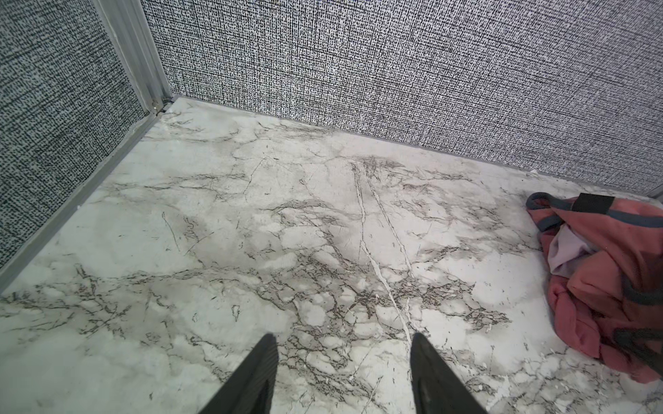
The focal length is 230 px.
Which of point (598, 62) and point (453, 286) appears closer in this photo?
point (453, 286)

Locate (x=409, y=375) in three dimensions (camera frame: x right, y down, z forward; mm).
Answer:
(82, 166, 237)

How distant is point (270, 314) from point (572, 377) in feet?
1.202

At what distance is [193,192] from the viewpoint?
1.079 feet

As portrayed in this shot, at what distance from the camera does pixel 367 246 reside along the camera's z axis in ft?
1.058

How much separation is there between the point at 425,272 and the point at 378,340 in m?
0.113

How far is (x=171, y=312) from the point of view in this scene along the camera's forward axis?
240 millimetres

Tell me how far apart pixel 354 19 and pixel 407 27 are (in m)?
0.088

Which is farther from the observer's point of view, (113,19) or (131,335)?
(113,19)

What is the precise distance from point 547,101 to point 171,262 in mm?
680

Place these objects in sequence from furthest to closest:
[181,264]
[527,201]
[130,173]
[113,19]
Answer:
[527,201] → [113,19] → [130,173] → [181,264]

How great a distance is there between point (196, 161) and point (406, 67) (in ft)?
1.264

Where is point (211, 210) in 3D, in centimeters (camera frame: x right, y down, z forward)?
(-15.8, 0.5, 31.7)

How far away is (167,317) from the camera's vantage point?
236 millimetres

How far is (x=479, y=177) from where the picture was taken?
46.2cm

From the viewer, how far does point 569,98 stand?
1.437ft

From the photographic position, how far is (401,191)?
1.306ft

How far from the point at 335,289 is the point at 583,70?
1.858ft

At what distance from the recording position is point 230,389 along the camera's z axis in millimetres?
64

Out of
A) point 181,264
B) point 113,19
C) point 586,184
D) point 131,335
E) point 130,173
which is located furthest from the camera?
point 586,184

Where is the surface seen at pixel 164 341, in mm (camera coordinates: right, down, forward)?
(-157, 120, 224)

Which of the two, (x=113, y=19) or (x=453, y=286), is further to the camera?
(x=113, y=19)

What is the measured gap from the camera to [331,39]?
0.402 m
